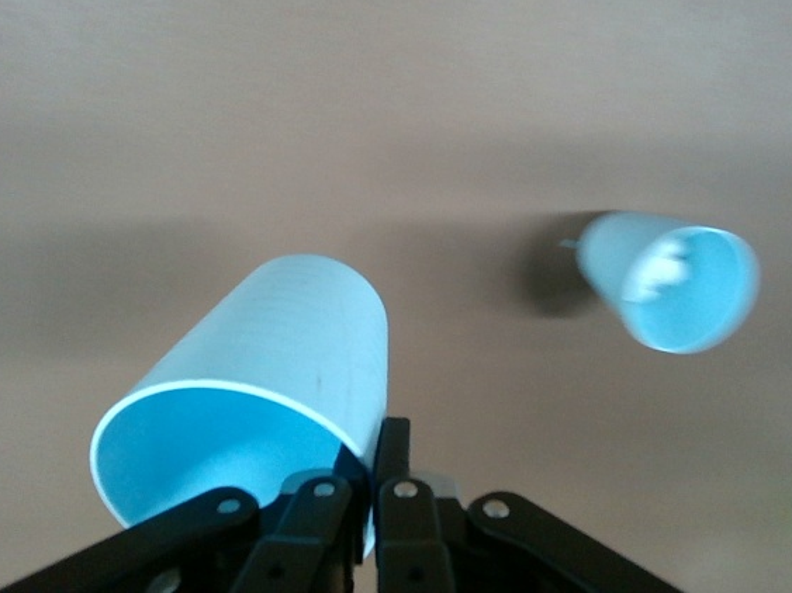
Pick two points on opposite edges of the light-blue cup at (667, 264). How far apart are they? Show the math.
Physical size ~ 7.7 cm
Opposite edges: (649, 346), (678, 220)
Apparent size = sqrt((678 - 649)**2 + (346 - 220)**2) = 129 px
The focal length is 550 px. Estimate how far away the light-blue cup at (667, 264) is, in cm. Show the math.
Distance from the camera = focal length * physical size / apparent size = 550 * 7.7 / 129 = 32.8 cm
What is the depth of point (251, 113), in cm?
31.4
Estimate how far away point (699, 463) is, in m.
0.458
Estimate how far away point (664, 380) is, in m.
0.424
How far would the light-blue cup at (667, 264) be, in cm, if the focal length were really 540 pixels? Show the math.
Distance from the camera = focal length * physical size / apparent size = 540 * 7.7 / 129 = 32.2 cm
